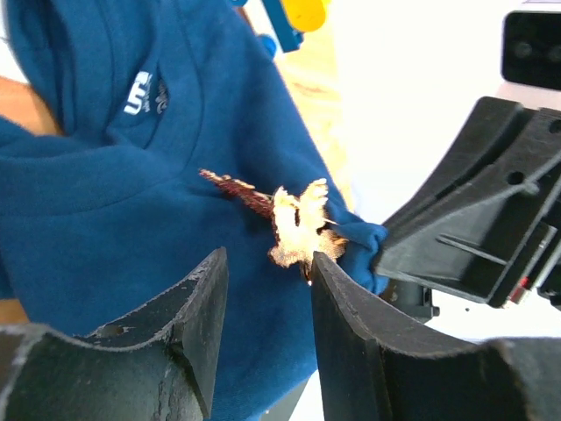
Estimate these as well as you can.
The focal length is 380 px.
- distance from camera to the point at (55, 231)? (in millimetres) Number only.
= 150
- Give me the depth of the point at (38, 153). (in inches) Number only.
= 6.1
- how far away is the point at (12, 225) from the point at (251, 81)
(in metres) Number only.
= 0.136
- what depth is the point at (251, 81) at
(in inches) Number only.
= 8.4
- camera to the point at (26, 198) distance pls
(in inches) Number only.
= 5.7
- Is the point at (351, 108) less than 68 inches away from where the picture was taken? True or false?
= True.
